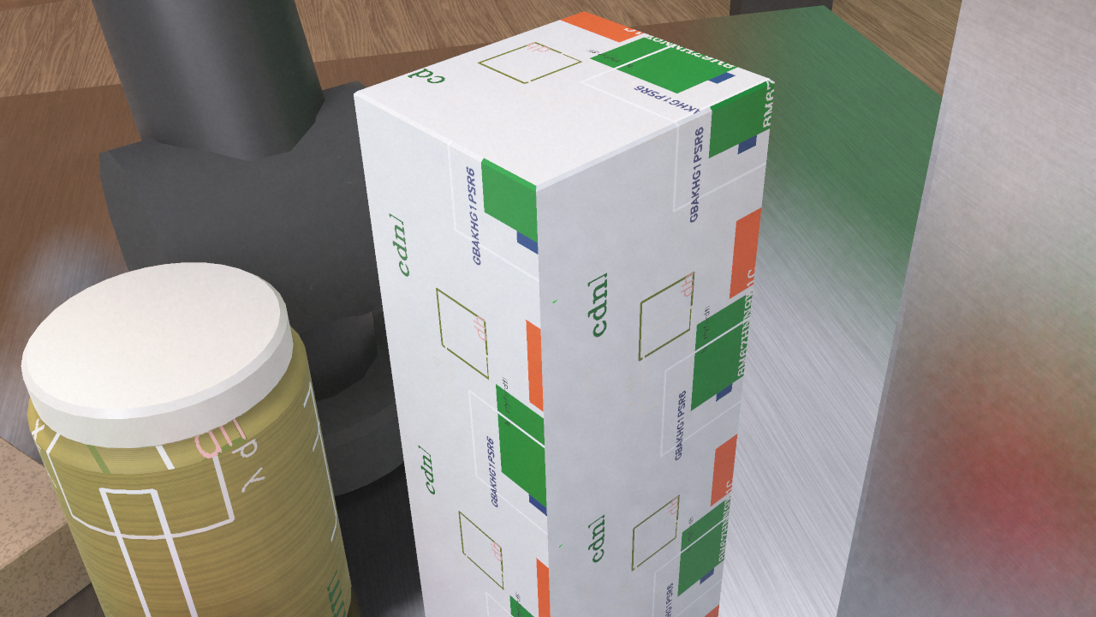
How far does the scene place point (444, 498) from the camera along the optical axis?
317mm

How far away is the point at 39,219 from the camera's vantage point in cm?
66.1

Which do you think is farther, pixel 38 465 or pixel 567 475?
pixel 38 465

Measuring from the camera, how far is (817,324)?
1.821ft

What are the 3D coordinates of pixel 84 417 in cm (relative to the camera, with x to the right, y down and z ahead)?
(-13.1, 3.1, 30.3)

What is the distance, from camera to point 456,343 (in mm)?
271

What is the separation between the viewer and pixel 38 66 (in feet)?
8.185

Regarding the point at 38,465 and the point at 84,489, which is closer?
the point at 84,489

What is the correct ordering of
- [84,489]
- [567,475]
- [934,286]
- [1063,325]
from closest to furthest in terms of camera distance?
[1063,325], [934,286], [567,475], [84,489]

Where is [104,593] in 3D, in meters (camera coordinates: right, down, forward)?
(-0.146, 0.093, 0.353)

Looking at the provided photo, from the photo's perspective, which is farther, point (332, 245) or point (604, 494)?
point (332, 245)

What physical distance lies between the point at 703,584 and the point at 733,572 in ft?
0.244

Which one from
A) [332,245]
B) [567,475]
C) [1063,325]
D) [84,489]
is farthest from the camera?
[332,245]

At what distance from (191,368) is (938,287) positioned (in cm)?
21.8

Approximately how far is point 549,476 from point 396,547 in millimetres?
193

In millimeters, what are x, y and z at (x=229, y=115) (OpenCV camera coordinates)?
(-118, -72, 400)

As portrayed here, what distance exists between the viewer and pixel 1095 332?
15.1 centimetres

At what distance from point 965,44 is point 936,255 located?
0.036 meters

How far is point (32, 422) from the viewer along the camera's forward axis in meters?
0.327

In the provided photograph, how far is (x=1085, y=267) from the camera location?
0.151 m

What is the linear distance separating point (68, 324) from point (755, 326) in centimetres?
33.7

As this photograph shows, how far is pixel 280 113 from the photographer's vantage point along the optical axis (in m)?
0.409

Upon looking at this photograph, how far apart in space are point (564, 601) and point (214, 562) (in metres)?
0.115
